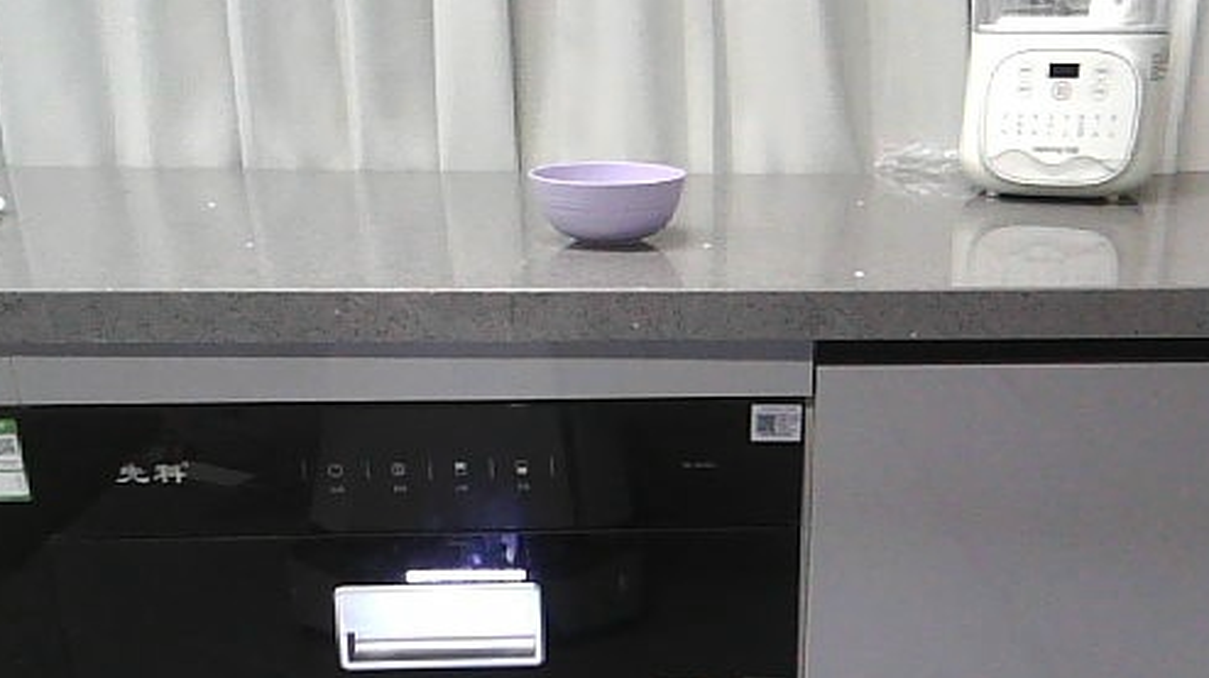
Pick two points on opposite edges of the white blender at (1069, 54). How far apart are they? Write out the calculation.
Actual span ~ 19.0 cm
Edges: (972, 45), (1165, 64)
Apparent span = sqrt((1165 - 972)**2 + (64 - 45)**2) = 194 px
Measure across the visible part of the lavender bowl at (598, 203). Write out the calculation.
Actual span ~ 11.2 cm
Edges: (542, 203), (676, 203)
Apparent span = 676 - 542 = 134 px
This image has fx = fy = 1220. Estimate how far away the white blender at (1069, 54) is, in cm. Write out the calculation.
Distance = focal length * actual span / apparent span = 1220 * 19.0 / 194 = 119.5 cm
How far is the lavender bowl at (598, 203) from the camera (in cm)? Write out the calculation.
Distance = focal length * actual span / apparent span = 1220 * 11.2 / 134 = 102.0 cm
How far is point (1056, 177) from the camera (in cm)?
125.1
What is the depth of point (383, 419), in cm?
93.6
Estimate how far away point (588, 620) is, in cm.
101.2
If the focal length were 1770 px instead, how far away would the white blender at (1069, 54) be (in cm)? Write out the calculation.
Distance = focal length * actual span / apparent span = 1770 * 19.0 / 194 = 173.4 cm
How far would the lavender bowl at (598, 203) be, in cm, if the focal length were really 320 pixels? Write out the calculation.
Distance = focal length * actual span / apparent span = 320 * 11.2 / 134 = 26.7 cm
